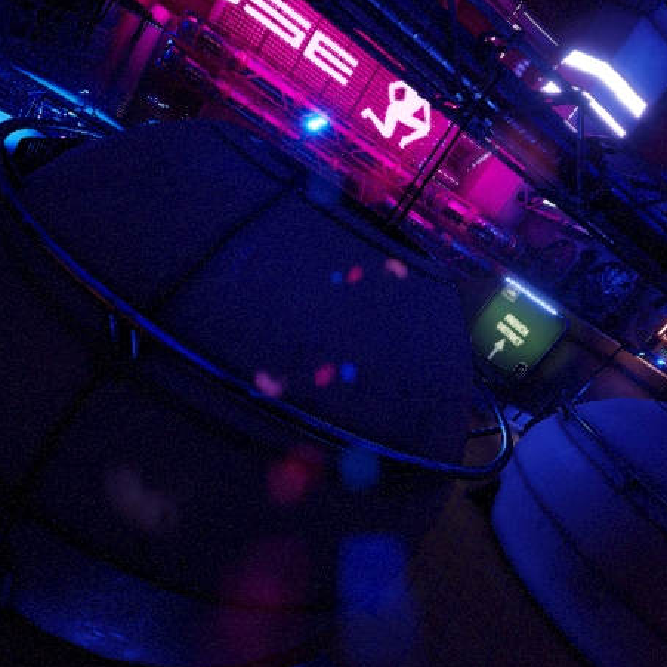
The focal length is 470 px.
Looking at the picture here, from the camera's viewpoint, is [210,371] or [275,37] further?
[275,37]

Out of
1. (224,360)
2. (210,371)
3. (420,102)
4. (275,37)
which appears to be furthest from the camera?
(420,102)

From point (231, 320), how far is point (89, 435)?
4.89 feet

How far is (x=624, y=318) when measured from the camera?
29.3 meters

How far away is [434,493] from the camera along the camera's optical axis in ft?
18.2

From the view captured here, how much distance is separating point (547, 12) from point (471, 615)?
54815 millimetres

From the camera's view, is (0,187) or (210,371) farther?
(0,187)

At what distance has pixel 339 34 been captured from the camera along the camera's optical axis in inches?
1431

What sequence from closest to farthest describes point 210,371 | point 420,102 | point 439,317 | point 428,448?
point 210,371 < point 428,448 < point 439,317 < point 420,102

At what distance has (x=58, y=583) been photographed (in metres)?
4.37

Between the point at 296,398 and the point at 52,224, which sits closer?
the point at 296,398

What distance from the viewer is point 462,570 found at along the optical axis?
33.6 ft

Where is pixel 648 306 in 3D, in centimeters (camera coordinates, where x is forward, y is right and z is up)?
(2752, 1858, 163)

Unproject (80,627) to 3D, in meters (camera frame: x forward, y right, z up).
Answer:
(4.71, -2.43, -2.82)

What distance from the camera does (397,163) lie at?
4078 cm

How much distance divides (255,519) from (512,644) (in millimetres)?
7694

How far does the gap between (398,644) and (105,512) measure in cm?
570

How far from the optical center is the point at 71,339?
4048mm

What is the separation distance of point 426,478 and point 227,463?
7.57 ft

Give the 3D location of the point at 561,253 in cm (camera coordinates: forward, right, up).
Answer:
(3510, 1715, 608)

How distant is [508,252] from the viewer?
36.9 metres

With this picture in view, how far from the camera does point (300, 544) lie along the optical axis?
4.46m

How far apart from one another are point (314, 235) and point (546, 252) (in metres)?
36.4
